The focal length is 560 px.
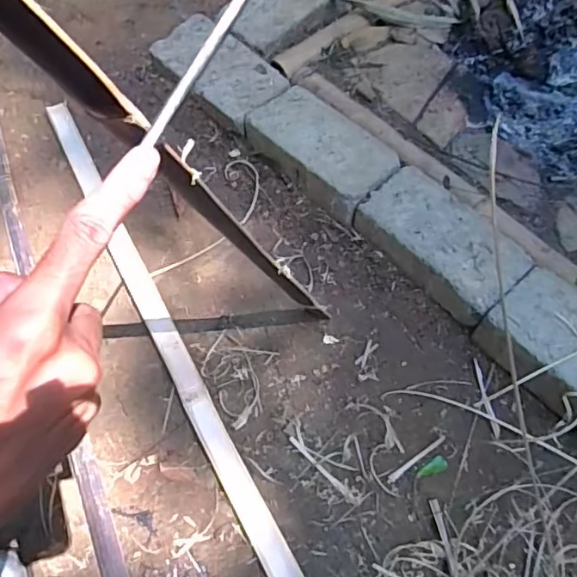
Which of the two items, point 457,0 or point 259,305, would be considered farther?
point 457,0

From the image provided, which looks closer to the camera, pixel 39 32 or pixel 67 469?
pixel 39 32

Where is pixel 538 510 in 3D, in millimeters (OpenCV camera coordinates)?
(267, 237, 594)

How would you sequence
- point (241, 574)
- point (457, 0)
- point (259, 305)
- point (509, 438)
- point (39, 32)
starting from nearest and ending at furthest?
point (39, 32), point (241, 574), point (509, 438), point (259, 305), point (457, 0)

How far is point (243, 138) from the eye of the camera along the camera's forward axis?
803 millimetres

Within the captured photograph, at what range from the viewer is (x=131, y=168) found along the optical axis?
0.230m

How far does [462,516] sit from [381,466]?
0.322ft

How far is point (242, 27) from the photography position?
86.3 centimetres

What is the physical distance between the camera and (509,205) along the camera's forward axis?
0.738 m

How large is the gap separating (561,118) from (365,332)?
550 millimetres

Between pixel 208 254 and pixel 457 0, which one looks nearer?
pixel 208 254

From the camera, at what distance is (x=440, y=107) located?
806 millimetres

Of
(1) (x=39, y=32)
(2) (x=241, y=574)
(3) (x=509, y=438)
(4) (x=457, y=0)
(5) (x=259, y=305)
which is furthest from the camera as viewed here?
(4) (x=457, y=0)

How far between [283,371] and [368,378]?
10.5 cm

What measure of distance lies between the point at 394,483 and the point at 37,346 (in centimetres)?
51.5

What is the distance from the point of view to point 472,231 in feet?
2.261

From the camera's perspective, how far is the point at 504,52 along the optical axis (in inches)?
36.86

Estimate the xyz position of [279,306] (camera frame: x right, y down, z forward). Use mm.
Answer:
(-11, 24, 723)

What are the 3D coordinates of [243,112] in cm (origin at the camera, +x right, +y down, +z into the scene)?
(-6.4, -25.1, 79.1)

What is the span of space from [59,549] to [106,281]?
32.0 centimetres

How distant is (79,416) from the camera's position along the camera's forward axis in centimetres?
21.5

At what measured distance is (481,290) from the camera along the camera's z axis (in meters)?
0.656

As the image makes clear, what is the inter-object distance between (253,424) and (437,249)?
0.304 metres
